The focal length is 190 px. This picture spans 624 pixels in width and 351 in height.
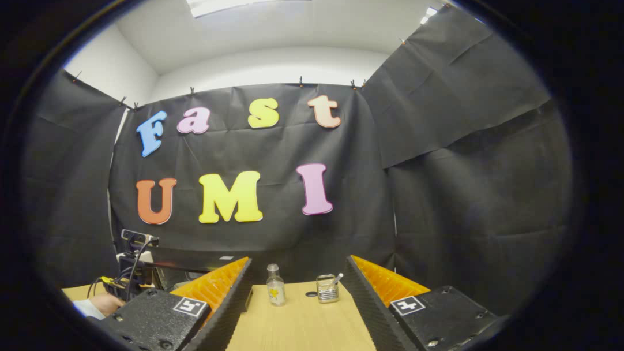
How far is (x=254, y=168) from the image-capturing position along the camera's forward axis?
1002 mm

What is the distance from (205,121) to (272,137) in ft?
1.525

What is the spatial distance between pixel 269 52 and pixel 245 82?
1156mm

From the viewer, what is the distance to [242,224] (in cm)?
89.0

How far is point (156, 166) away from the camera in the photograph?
2.813 feet

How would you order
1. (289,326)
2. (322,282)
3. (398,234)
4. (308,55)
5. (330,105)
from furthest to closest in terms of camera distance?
(308,55) > (330,105) > (398,234) > (322,282) > (289,326)

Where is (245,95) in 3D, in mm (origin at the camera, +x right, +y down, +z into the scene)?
(-447, -641, 1125)

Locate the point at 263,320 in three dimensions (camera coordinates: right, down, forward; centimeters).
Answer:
(-13.9, 51.4, 39.6)

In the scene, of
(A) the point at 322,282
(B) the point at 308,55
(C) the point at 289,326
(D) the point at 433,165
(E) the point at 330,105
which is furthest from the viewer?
(B) the point at 308,55

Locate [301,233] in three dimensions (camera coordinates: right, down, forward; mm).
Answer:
(-52, 339, 914)

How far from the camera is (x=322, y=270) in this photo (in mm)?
873

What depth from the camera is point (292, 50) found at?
1881mm

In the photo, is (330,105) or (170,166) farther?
(330,105)

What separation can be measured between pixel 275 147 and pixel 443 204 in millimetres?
927

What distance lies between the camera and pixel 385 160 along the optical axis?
40.51 inches

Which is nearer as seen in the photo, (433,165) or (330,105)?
(433,165)

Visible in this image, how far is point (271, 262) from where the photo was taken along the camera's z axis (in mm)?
847

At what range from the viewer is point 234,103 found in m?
1.085

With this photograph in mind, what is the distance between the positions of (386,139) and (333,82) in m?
0.703

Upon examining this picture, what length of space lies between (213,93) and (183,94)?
31.1 cm

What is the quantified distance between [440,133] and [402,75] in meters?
0.454

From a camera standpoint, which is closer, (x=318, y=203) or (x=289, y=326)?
(x=289, y=326)

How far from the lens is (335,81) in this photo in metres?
1.316
